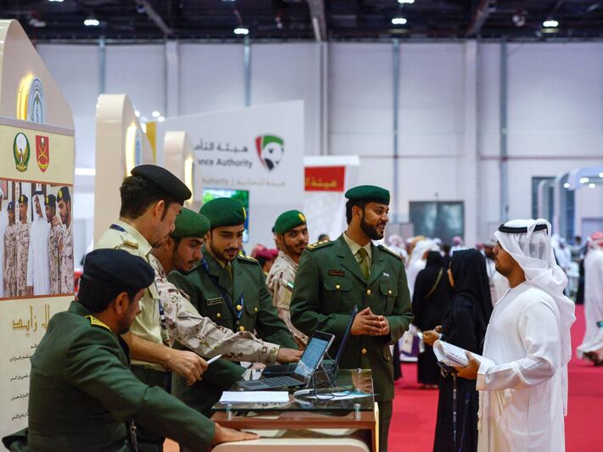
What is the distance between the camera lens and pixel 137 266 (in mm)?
2260

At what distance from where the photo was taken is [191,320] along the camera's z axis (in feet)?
9.62

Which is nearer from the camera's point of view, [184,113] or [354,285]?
[354,285]

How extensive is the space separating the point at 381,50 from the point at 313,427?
18756 millimetres

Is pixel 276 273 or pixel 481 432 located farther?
pixel 276 273

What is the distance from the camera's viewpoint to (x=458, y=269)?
4.71 m

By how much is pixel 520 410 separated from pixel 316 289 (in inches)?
41.2

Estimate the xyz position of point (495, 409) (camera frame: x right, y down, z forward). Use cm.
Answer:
(76, 72, 329)

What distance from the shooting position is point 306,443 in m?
2.25

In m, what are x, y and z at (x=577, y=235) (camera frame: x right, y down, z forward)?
(6.48, 0.22, 19.72)

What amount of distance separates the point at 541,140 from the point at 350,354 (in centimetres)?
1768

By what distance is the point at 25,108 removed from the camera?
13.8 feet

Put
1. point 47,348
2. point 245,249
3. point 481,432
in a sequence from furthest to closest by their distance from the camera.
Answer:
point 245,249 → point 481,432 → point 47,348

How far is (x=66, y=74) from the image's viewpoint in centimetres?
2064

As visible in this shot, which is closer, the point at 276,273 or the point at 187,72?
the point at 276,273

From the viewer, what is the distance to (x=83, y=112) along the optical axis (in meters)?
20.5

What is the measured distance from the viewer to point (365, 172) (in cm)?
2045

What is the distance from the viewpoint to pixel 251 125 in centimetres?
1101

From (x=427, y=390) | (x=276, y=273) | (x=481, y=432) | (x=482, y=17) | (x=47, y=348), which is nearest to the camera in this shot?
(x=47, y=348)

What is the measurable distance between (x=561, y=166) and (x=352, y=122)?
16.8 ft

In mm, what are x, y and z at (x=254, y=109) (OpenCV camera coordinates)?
(-617, -1510, 10993)

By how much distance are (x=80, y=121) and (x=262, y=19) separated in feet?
27.8

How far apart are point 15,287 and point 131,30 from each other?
17.6 meters
